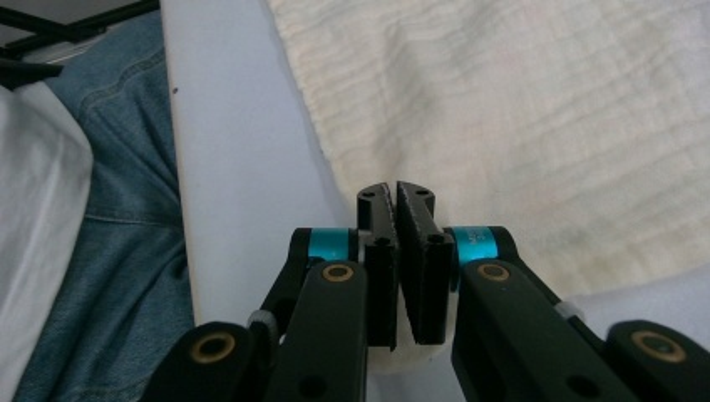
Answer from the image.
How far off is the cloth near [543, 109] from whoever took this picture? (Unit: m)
0.125

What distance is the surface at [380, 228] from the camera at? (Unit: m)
0.083

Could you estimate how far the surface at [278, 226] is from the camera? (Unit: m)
0.125

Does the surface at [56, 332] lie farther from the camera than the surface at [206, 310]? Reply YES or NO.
YES

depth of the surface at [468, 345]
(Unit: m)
0.068

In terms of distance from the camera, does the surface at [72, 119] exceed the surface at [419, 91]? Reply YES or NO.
YES

